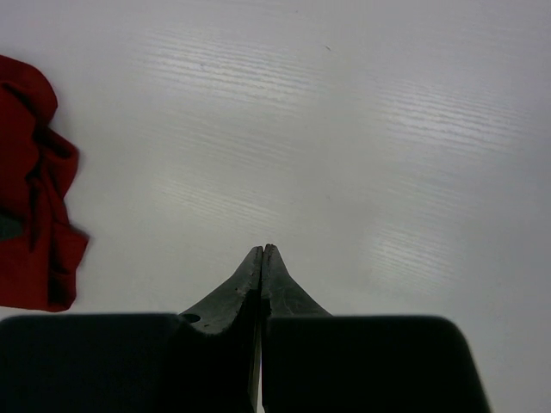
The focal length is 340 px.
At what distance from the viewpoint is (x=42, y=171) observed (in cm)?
29.7

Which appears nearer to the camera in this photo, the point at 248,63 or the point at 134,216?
the point at 248,63

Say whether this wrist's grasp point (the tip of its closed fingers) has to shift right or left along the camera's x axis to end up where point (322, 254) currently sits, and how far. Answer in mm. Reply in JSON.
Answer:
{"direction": "right", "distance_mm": 42}

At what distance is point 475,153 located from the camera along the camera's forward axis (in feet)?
0.77

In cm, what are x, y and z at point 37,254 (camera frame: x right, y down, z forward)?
(-22.8, 4.3, 32.0)

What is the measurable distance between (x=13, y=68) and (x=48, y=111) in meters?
0.04

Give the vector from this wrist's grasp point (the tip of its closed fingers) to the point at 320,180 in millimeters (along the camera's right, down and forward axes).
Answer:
(39, -41, 113)

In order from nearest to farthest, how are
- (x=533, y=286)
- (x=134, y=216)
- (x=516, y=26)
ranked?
(x=516, y=26), (x=533, y=286), (x=134, y=216)

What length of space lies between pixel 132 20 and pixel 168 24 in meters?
0.03

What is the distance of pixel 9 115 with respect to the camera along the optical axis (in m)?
0.26

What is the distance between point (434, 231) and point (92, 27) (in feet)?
1.01

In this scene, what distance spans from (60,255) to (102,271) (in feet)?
0.14

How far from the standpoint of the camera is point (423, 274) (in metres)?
0.27

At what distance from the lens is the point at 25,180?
0.29 m

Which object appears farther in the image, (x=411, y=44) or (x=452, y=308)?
(x=452, y=308)

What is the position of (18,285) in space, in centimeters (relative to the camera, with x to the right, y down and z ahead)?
(-25.5, 7.5, 33.1)

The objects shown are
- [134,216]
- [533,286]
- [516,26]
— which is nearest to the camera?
[516,26]

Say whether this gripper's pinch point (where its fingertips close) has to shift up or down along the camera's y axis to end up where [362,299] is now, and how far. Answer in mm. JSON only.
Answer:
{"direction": "down", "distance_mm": 57}

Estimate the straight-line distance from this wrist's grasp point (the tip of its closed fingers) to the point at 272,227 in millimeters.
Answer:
134

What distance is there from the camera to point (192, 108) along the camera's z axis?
0.879ft

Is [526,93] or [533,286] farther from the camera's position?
[533,286]

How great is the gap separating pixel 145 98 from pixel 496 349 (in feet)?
1.14

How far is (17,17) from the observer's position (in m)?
0.28

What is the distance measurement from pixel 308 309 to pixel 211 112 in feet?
0.72

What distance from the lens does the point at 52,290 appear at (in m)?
0.35

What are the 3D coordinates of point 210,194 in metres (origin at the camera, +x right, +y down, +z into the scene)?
(-0.056, -0.012, 0.286)

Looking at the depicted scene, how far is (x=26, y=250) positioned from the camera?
0.32 meters
